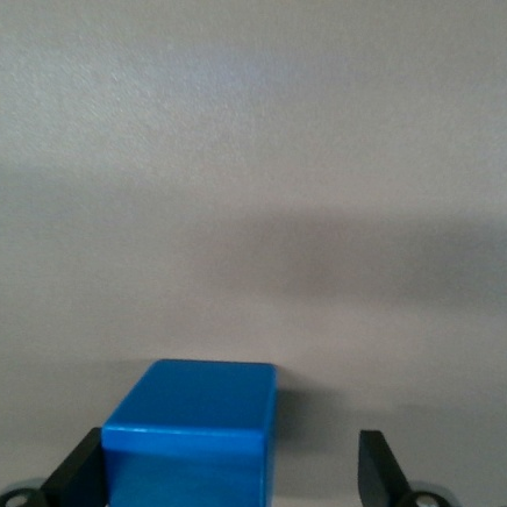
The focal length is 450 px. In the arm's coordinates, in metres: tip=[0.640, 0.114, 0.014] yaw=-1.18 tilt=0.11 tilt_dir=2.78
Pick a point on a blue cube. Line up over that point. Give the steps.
Blue cube: pixel (190, 459)
Where the gripper would land: (241, 444)
Error right in the picture: about -0.011 m
Error up in the picture: about 0.016 m (measured in the arm's xy plane; from this camera angle, the point appears below the landing spot)
Picture right, in the arm's axes = (cos(yaw), sin(yaw)) = (cos(-1.18), sin(-1.18)) = (0.381, -0.925)
Picture up, in the arm's axes = (-sin(yaw), cos(yaw)) = (0.925, 0.381)
Move = error right * picture right + error up * picture up = -0.011 * (0.381, -0.925) + 0.016 * (0.925, 0.381) = (0.011, 0.016) m
New position = tip + move = (0.640, 0.114) + (0.011, 0.016) = (0.651, 0.130) m
Distance to move = sqrt(0.011^2 + 0.016^2) = 0.019 m
Lined up before moving (within 0.02 m)? 0.019 < 0.02, so yes
